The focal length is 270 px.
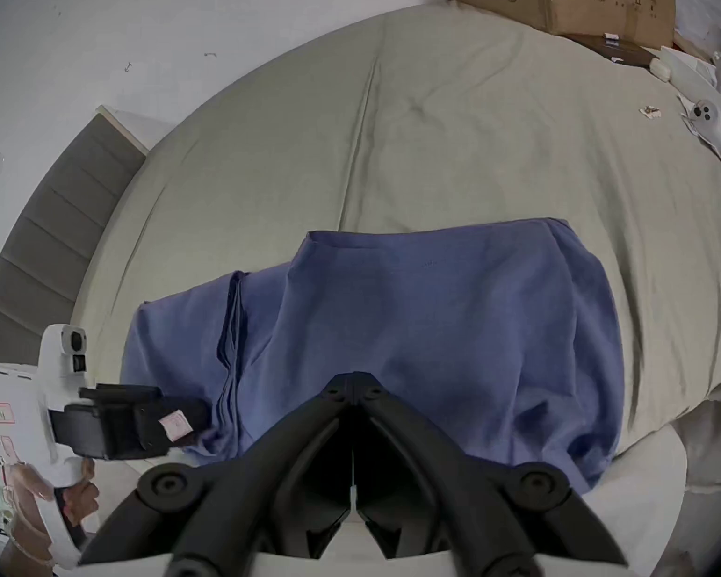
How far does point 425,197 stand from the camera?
205 millimetres

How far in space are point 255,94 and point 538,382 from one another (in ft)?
2.520

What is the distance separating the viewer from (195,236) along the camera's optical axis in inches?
12.25

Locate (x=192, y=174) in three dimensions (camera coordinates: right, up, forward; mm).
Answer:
(-331, 220, 421)

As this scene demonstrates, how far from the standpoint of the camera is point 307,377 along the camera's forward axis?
150mm

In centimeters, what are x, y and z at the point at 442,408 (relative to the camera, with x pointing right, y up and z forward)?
(4.2, -6.3, 12.6)

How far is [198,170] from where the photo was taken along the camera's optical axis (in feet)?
1.363

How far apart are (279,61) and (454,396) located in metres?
1.007

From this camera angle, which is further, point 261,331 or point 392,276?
point 261,331

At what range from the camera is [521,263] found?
13.0 centimetres

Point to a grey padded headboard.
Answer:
(63, 246)

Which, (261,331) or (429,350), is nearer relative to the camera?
(429,350)

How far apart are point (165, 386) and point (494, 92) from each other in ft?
1.549

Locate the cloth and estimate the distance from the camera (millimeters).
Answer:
[434,320], 142 millimeters

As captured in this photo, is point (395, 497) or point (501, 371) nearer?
point (395, 497)

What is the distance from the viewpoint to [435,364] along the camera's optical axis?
0.441ft

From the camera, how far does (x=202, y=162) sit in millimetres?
429

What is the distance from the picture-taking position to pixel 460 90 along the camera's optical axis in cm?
25.1

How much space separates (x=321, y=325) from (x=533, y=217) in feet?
0.552
